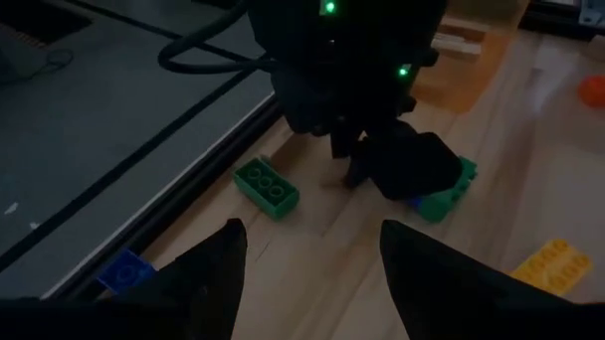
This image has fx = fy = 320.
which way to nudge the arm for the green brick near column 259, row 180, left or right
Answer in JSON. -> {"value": "left"}
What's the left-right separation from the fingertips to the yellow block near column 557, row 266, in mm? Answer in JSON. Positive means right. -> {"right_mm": 200}
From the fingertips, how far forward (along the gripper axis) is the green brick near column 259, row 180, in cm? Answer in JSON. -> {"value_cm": 20}
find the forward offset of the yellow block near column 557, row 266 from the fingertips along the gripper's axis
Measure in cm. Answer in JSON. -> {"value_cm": 12}
